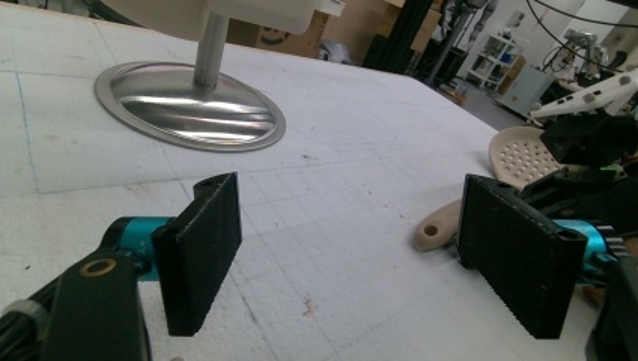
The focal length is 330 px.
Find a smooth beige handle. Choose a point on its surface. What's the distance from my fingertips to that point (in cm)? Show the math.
Where the fingertips would meet: pixel (346, 201), depth ≈ 11.4 cm
Smooth beige handle: pixel (437, 229), depth ≈ 22.3 cm
Ahead = object depth - fingertip depth = 22.3 - 11.4 = 10.9 cm
Right of the fingertips ≈ 7.1 cm
Down from the fingertips ≈ 2.6 cm
Distance = sqrt(ahead^2 + right^2 + down^2) = sqrt(10.9^2 + 7.1^2 + 2.6^2) = 13.3 cm
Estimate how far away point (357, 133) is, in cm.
35.0
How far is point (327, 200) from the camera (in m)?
0.231
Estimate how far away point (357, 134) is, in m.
0.345
